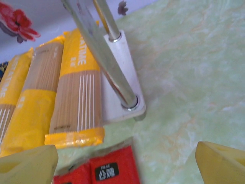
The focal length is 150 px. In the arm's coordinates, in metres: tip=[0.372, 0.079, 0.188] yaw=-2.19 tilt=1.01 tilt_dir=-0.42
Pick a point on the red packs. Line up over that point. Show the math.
Red packs: at (103, 173)
Where the gripper would land: (162, 169)
Error right in the image ≈ -0.087 m
Error up in the image ≈ -0.004 m
Image right, in the arm's axes = (cos(yaw), sin(yaw)) = (cos(-2.19), sin(-2.19)) = (-0.580, -0.814)
Image up, in the arm's axes = (-sin(yaw), cos(yaw)) = (0.814, -0.580)
Move = error right * image right + error up * image up = -0.087 * (-0.580, -0.814) + (-0.004) * (0.814, -0.580) = (0.047, 0.073) m
Target = tip + move = (0.372, 0.079) + (0.047, 0.073) = (0.419, 0.152) m
Distance to move = sqrt(0.047^2 + 0.073^2) = 0.087 m
Lined up to begin with (within 0.02 m)? 0.087 >= 0.02, so no
